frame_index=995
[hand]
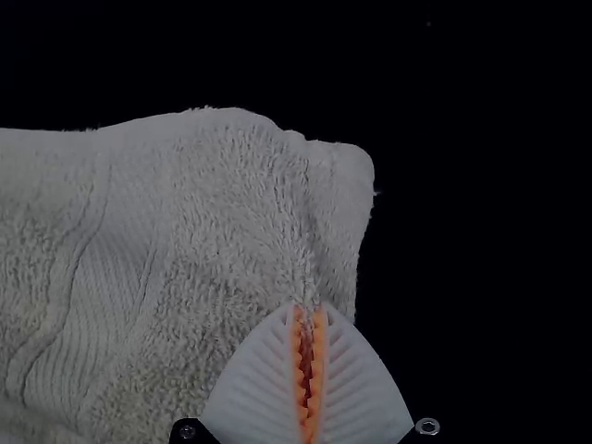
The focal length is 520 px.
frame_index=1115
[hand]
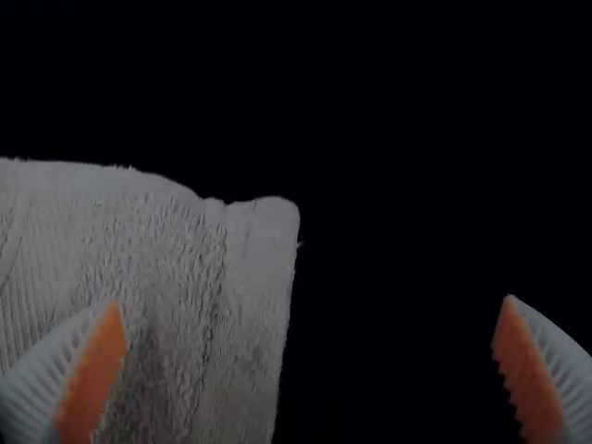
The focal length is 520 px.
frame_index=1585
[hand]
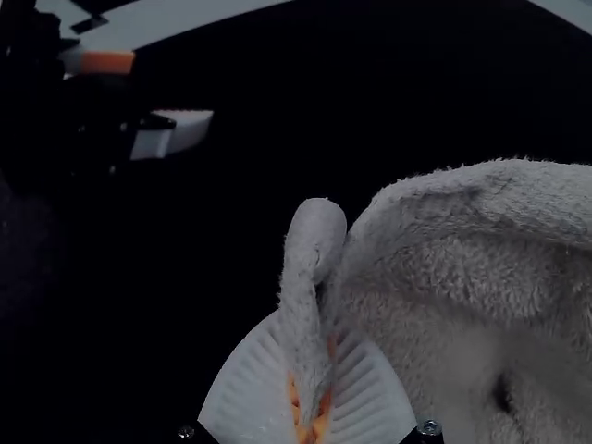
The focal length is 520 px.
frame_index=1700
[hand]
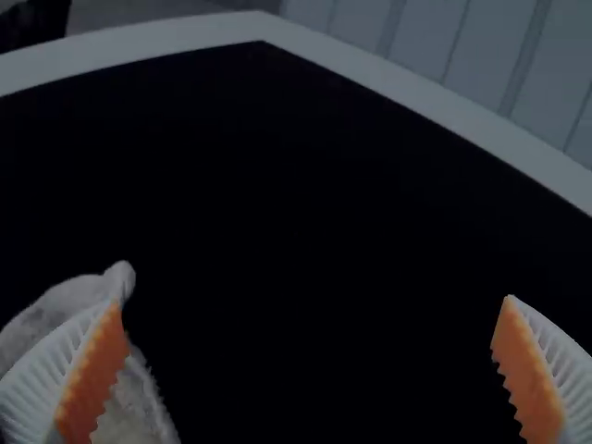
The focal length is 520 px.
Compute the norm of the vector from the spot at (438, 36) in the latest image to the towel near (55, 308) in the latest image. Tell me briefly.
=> About 3.577 metres, straight-line.
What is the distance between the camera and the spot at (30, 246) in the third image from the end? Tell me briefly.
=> Roughly 0.143 metres.
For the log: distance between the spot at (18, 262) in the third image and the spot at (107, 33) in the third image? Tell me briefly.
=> approx 0.375 metres
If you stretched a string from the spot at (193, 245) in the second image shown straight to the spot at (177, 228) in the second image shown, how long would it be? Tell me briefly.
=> Just about 0.008 metres.
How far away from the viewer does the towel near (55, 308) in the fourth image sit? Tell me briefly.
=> Around 0.168 metres.
